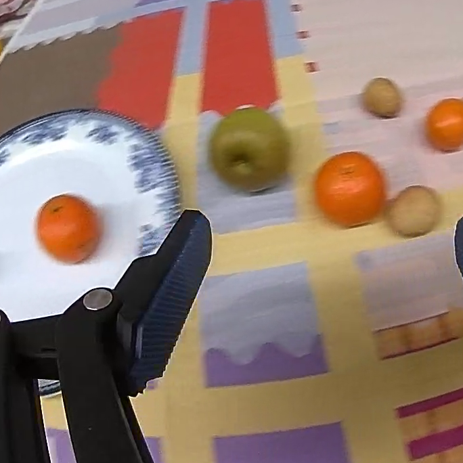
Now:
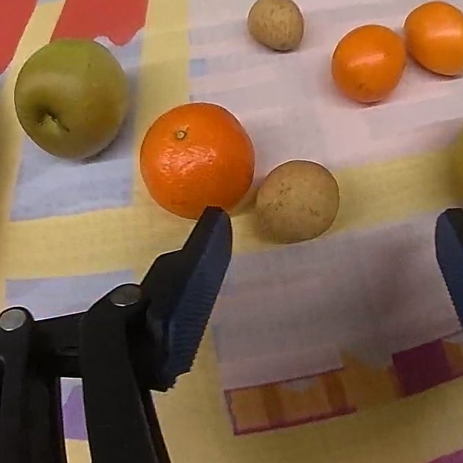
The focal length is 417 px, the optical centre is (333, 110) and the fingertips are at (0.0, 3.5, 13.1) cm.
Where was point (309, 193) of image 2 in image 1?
[424, 206]
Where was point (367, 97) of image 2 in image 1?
[449, 147]
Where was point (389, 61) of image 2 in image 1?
out of view
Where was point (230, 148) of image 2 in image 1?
[376, 179]
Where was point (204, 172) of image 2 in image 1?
[362, 194]
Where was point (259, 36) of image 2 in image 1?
[372, 107]
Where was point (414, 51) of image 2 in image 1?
out of view
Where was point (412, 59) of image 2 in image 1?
out of view
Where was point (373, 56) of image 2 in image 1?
[452, 119]
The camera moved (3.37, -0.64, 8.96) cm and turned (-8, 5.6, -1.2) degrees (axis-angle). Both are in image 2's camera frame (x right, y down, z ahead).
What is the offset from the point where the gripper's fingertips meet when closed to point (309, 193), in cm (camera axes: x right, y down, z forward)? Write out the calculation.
In image 1: (424, 206)
Lens distortion: too large to triangulate
Estimated depth: about 12.9 cm
Right of the camera = (x - centre x) * depth / focal length = (309 - 333) * 12.9 / 417 = -0.7 cm
Down from the camera = (y - centre y) * depth / focal length = (193 - 110) * 12.9 / 417 = 2.6 cm
From the fingertips = (right, down, depth) - fingertips = (-0.7, 2.6, 12.9) - (0.0, 3.5, 13.1) = (-0.7, -0.9, -0.2) cm
Between the fingers? yes
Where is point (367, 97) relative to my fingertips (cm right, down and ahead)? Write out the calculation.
In image 1: (449, 147)
Lens distortion: too large to triangulate
Estimated depth: about 17.3 cm
Right of the camera = (x - centre x) * depth / focal length = (367 - 333) * 17.3 / 417 = 1.4 cm
Down from the camera = (y - centre y) * depth / focal length = (97 - 110) * 17.3 / 417 = -0.5 cm
From the fingertips = (right, down, depth) - fingertips = (1.4, -0.5, 17.3) - (0.0, 3.5, 13.1) = (1.4, -4.0, 4.2) cm
Between the fingers? no
